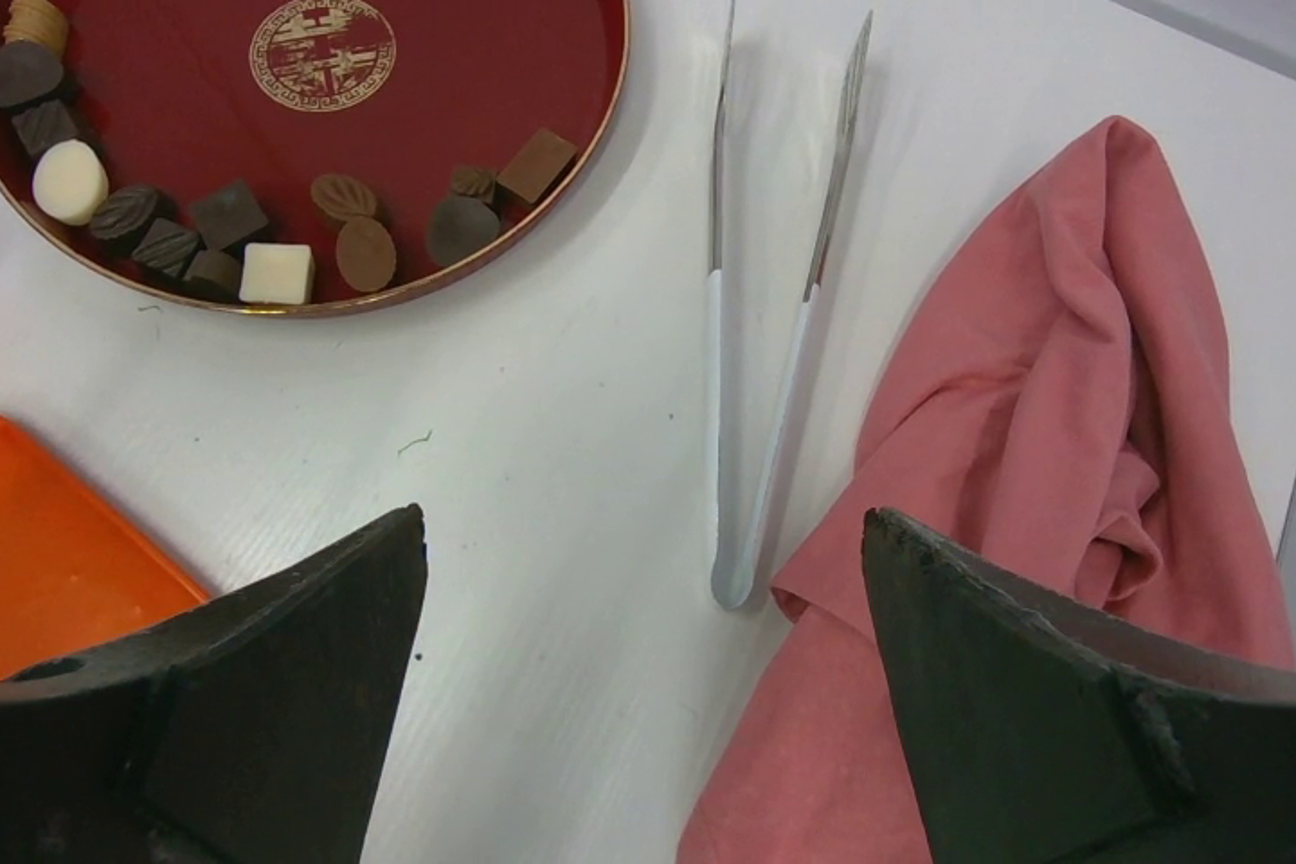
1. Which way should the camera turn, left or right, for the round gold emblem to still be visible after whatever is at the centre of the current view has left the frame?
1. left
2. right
1
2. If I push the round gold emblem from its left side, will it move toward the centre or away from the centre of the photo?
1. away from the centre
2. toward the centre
2
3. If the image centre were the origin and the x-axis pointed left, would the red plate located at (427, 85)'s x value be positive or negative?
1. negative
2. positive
2
